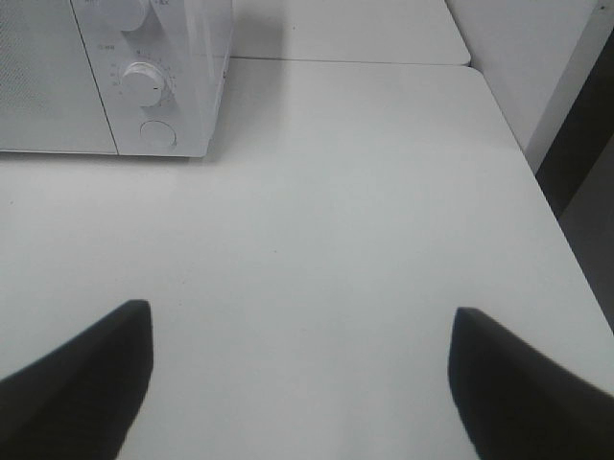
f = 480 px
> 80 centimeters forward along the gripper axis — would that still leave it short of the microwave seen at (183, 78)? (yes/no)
no
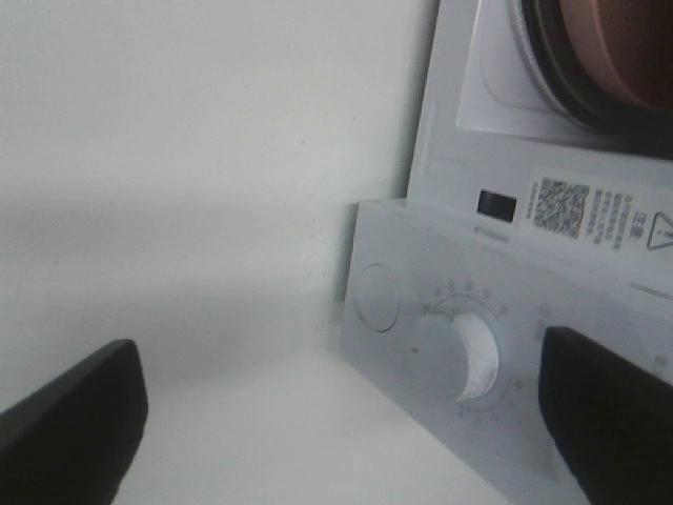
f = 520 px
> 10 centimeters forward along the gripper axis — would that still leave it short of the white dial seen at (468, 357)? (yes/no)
no
